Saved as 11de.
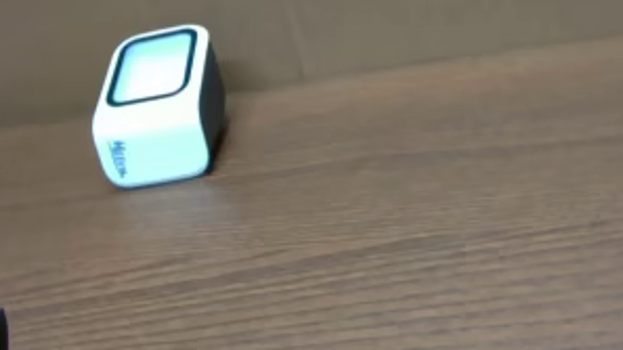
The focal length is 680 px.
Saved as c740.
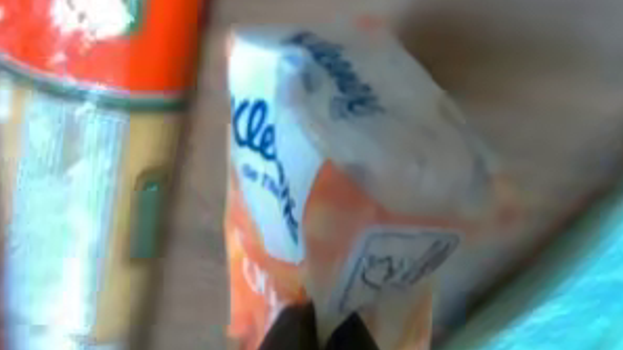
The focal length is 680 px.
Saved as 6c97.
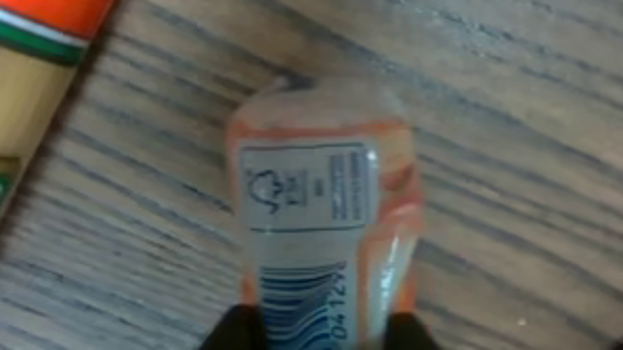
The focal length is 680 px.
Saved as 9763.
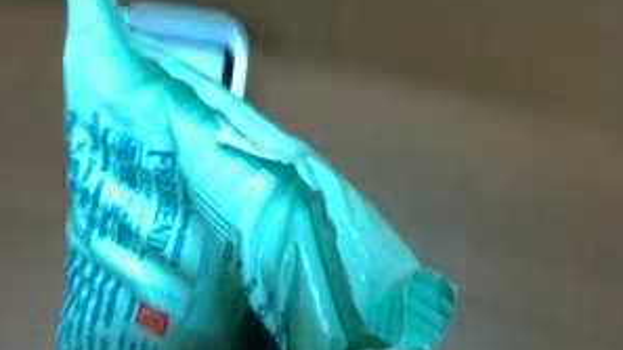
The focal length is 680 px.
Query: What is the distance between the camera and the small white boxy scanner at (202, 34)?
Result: 417 millimetres
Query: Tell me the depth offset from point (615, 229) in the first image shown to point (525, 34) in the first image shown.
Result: 215 millimetres
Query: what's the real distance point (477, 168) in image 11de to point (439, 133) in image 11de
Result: 59 millimetres
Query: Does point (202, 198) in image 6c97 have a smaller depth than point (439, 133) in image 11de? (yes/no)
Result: yes
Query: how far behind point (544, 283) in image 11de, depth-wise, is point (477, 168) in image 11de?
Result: 103 millimetres
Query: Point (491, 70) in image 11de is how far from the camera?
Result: 577 millimetres
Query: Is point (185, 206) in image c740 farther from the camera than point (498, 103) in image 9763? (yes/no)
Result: no
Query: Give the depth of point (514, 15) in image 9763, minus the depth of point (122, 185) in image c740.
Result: 233 millimetres
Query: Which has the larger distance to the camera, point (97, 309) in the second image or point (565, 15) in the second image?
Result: point (97, 309) in the second image
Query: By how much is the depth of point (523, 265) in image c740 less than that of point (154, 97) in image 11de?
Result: 330 millimetres
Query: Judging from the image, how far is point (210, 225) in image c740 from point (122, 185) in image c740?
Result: 36 millimetres
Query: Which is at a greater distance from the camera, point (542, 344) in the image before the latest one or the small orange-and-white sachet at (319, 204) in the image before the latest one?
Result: point (542, 344) in the image before the latest one
